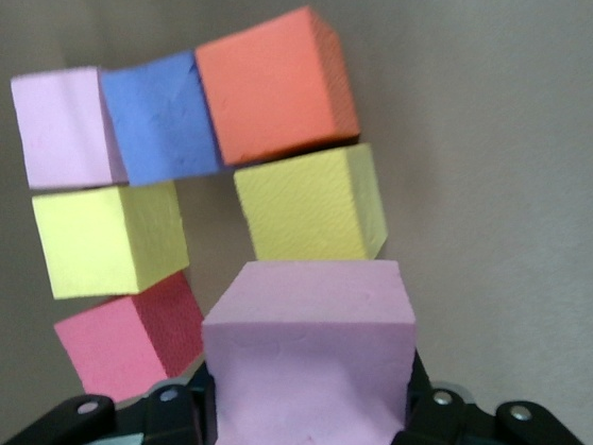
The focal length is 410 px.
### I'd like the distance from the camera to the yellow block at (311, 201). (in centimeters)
20.1 centimeters

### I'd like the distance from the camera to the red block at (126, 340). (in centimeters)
25.0 centimeters

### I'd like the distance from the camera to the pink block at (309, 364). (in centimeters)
12.5 centimeters

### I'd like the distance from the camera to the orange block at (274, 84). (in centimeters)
19.7 centimeters

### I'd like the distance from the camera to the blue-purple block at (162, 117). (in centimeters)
21.8 centimeters

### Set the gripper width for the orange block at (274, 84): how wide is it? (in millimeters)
80 millimeters

